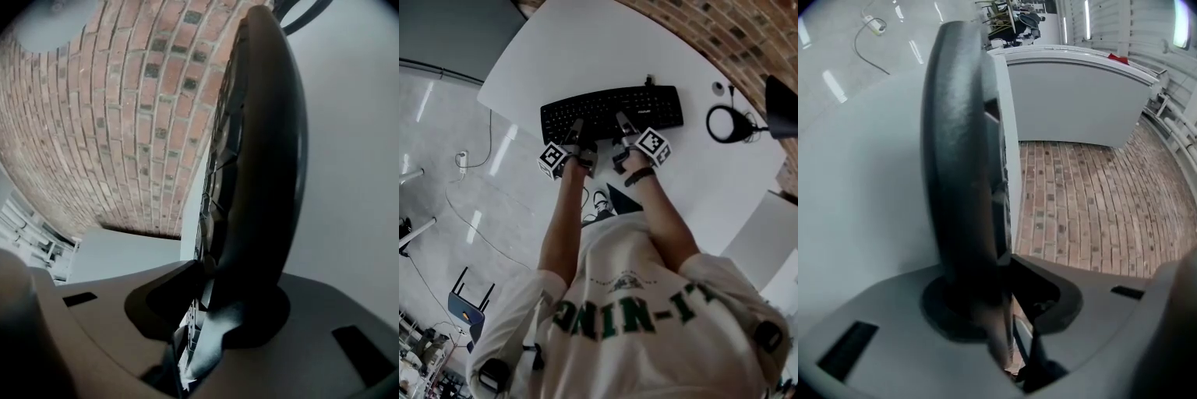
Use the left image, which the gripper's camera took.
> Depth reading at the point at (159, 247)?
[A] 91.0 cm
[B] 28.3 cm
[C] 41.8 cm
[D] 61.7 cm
A
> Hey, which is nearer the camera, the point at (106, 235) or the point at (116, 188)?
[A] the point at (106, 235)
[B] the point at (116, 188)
B
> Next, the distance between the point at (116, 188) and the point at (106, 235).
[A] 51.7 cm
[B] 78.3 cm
A
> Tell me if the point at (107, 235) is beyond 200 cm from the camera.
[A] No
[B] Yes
A
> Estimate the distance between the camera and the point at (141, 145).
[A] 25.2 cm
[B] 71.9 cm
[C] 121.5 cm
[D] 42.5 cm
D
